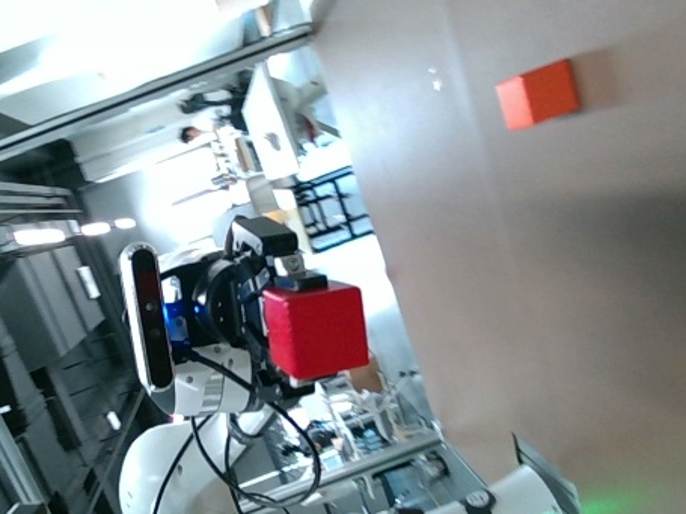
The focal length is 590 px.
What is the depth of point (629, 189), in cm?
53.8
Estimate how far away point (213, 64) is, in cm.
143.3
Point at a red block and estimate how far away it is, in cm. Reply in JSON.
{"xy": [537, 95], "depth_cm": 56.0}
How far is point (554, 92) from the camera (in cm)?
56.0
